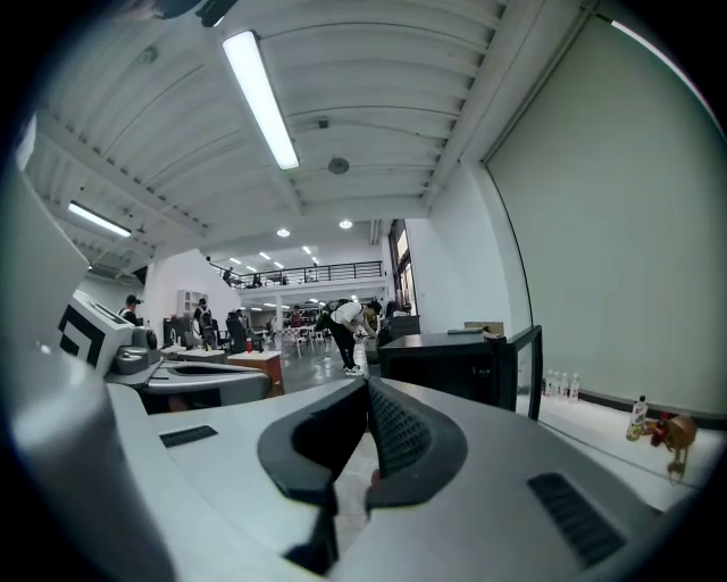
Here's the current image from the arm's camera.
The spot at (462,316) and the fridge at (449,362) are 1.66 metres apart.
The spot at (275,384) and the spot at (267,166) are 2.87 metres apart.
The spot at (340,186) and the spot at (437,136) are 1.49 metres apart.
